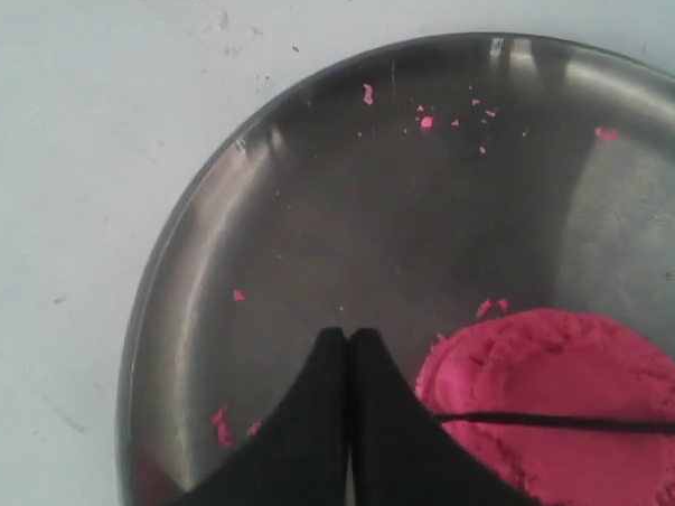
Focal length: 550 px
> Is the separation between the spot at pixel (448,494) and the camera under 40 mm? Write 1 for yes and 0 for no.
0
> What margin of depth does the spot at pixel (377,83) have over the spot at pixel (364,334)? Answer in millimetres.
106
> Do you think the spot at pixel (591,44) or the spot at pixel (556,399) is closer to the camera?
spot at pixel (556,399)
> between the spot at pixel (329,67) and the spot at pixel (157,459) which is further from camera
spot at pixel (329,67)
